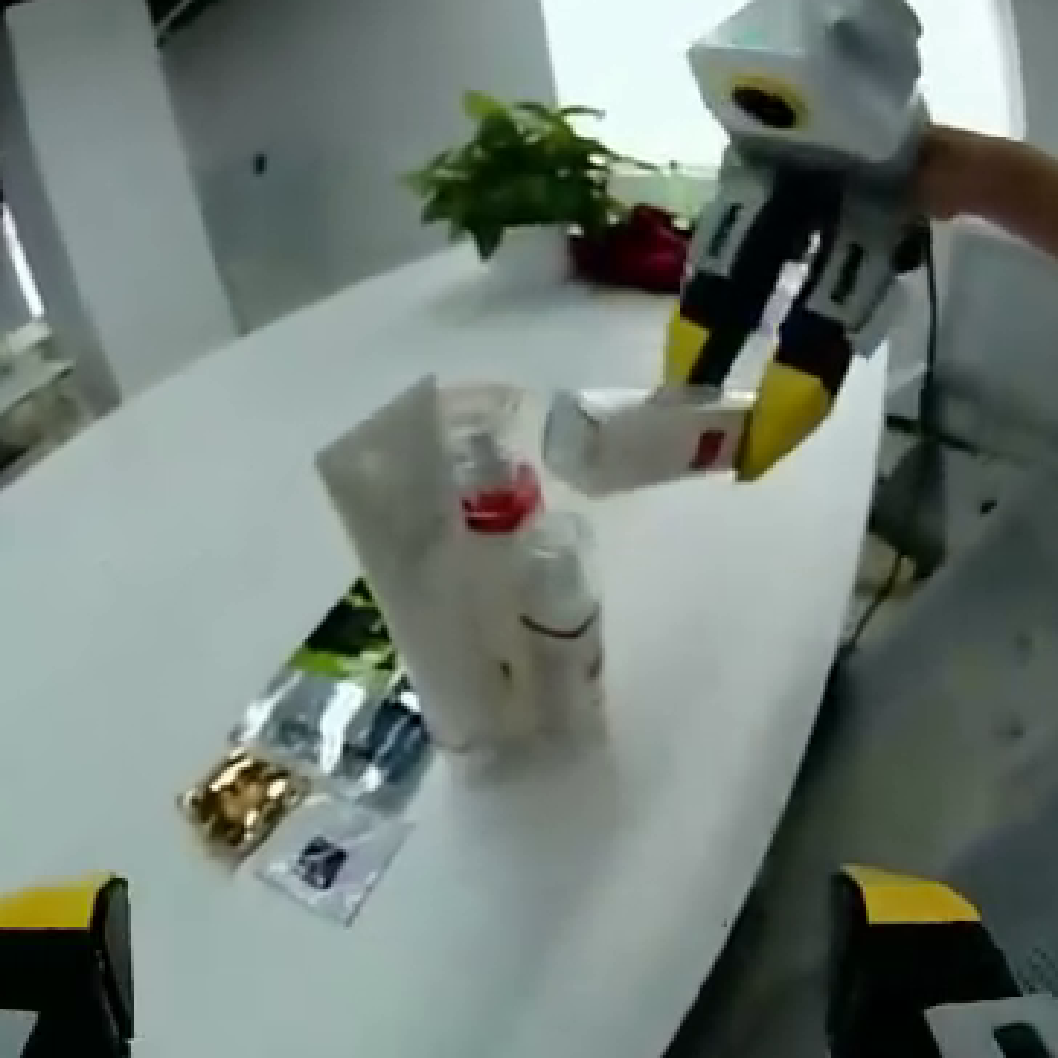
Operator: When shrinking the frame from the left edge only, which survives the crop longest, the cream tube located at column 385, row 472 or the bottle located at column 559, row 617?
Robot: The bottle
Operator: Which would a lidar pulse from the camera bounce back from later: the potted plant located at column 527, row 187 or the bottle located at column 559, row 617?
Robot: The potted plant
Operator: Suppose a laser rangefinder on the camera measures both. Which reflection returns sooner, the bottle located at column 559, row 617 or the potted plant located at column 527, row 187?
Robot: The bottle
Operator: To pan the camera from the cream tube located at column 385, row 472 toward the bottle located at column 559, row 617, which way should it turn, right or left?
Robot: Right
